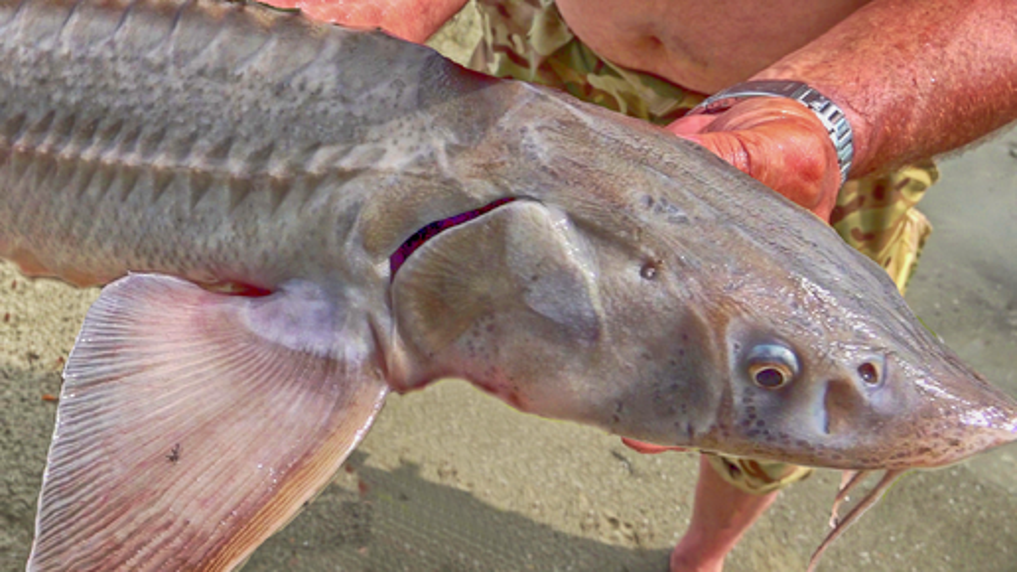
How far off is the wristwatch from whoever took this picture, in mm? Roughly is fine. That's 670 mm.
